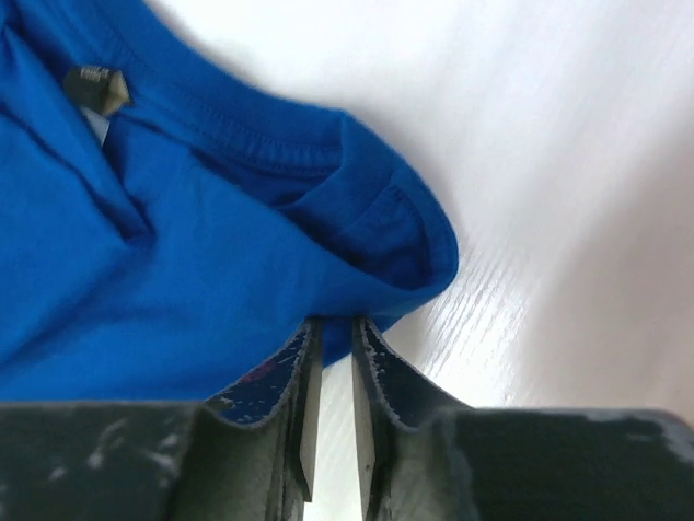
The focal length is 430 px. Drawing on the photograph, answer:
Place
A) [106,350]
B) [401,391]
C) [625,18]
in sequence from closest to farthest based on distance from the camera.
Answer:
[401,391] → [625,18] → [106,350]

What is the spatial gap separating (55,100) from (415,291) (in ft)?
0.43

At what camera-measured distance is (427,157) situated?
0.469 feet

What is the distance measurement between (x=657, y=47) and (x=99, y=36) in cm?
17.2

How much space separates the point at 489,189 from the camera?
14.3 centimetres

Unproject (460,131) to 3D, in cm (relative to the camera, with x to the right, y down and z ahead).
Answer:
(3.7, -4.2, 14.0)

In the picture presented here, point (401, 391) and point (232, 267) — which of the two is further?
point (232, 267)

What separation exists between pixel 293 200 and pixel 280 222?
10mm

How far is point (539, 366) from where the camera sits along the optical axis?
153 mm

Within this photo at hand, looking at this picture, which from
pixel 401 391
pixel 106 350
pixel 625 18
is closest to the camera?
pixel 401 391

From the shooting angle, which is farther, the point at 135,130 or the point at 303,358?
the point at 135,130

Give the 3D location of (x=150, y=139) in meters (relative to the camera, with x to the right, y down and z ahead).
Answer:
(-0.064, -0.039, 0.139)

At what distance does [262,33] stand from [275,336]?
101mm

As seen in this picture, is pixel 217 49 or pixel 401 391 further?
pixel 217 49

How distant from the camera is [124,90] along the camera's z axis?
0.440 feet

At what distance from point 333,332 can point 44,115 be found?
117mm

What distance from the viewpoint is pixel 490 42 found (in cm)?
13.4

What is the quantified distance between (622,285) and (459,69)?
91 mm

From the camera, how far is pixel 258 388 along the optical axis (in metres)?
0.08

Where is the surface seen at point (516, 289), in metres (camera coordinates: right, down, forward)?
(0.059, 0.010, 0.148)

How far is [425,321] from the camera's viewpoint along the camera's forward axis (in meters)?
0.15

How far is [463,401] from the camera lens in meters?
0.16

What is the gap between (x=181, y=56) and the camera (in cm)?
13.5
